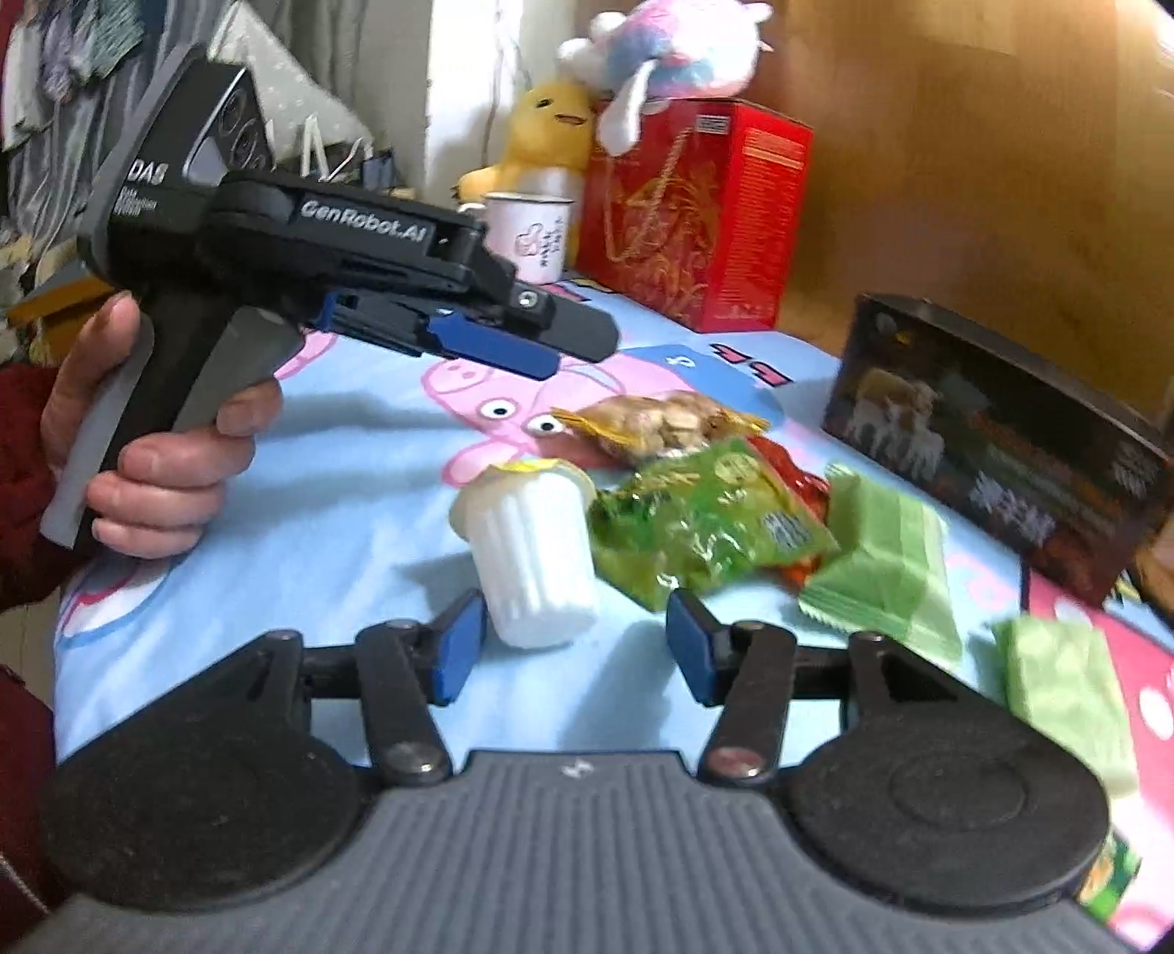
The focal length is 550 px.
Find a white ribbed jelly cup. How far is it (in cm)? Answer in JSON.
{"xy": [532, 550], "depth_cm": 13.0}
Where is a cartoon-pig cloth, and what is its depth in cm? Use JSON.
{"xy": [308, 558], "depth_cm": 17.7}
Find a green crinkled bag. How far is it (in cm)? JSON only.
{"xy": [704, 521], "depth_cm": 18.9}
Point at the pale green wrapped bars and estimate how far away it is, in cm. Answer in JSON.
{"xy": [888, 565], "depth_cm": 16.1}
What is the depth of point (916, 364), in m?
0.24
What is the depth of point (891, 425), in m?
0.26
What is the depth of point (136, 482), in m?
0.14
